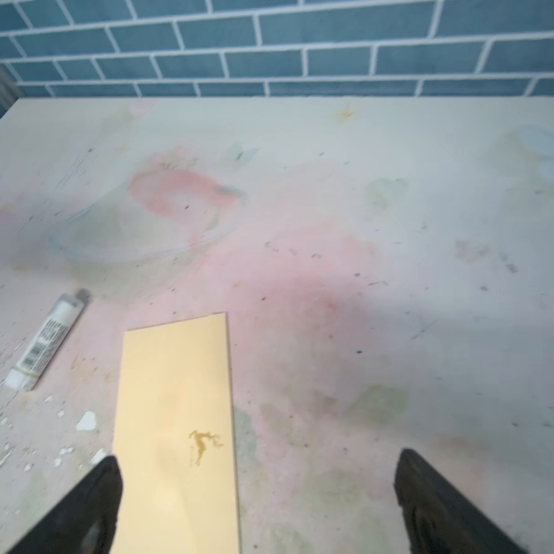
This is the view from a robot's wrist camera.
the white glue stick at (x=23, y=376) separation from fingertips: 326 millimetres.
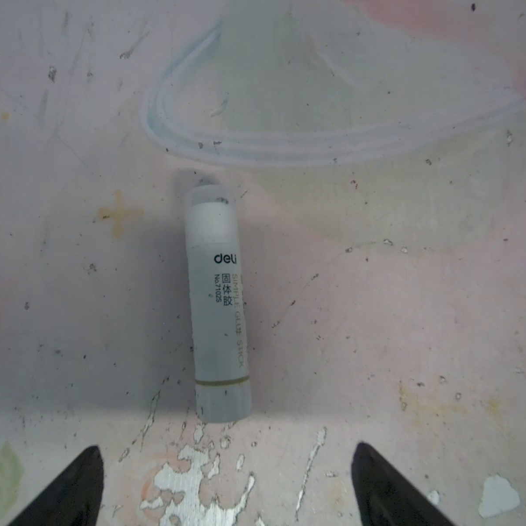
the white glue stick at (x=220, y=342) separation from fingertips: 44 millimetres.
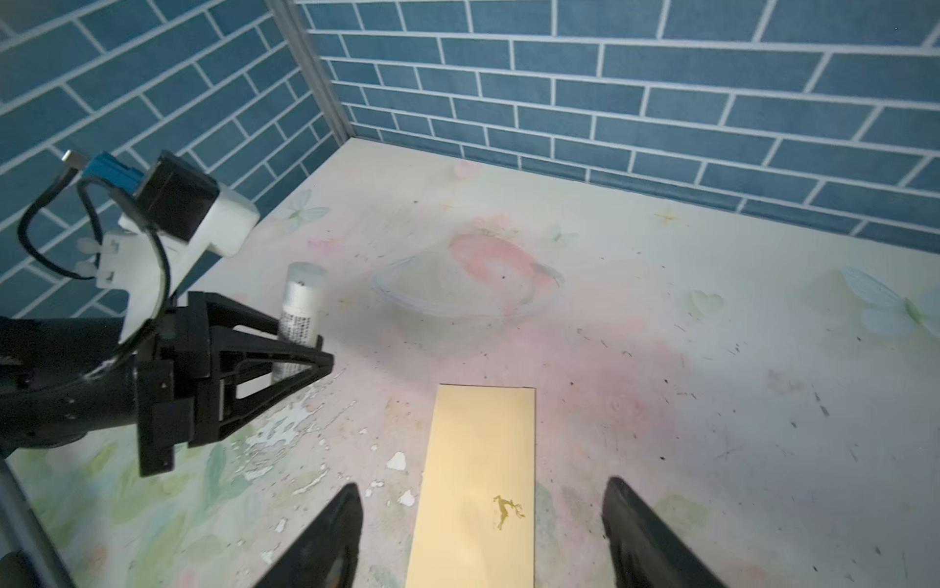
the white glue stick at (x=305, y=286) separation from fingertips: 180 millimetres.
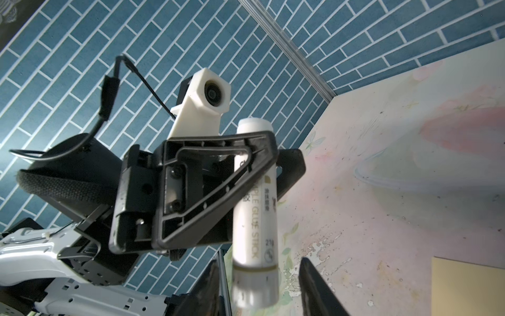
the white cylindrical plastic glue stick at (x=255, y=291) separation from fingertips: 11 millimetres.
